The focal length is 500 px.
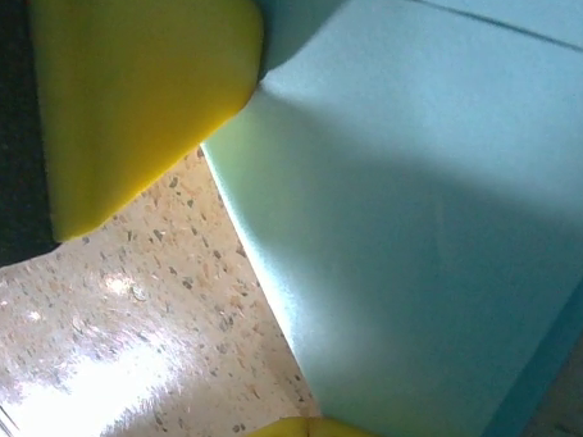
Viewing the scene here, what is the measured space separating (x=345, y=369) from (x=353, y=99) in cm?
4.3

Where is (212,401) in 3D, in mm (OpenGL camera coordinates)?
(-19, -44, -116)

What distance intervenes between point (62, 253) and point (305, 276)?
0.092 m

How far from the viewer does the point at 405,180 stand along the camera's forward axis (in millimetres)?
67

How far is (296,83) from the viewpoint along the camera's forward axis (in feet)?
0.243

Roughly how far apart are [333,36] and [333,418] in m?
0.062

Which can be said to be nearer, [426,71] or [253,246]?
[426,71]

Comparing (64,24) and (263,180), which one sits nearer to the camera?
(64,24)

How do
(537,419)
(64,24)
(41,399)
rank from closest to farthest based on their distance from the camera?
(64,24)
(537,419)
(41,399)

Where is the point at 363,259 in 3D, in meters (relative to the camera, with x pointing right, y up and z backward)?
(0.011, -0.006, -0.074)

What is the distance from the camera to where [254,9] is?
72 millimetres

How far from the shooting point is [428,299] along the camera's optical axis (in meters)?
0.070

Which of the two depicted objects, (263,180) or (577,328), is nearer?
(577,328)

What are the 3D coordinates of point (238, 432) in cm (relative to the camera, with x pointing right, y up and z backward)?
(-1.2, -5.0, -11.3)

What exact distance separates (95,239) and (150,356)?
3.3 cm

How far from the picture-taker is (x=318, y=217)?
0.253 feet

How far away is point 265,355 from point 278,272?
0.024 m

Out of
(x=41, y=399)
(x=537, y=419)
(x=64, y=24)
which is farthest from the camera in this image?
(x=41, y=399)

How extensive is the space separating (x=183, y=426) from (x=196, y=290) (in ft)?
0.145

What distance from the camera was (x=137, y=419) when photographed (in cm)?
14.3

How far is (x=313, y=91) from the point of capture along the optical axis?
0.239 feet

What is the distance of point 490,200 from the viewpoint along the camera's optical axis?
0.201 ft

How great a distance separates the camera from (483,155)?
0.061 meters
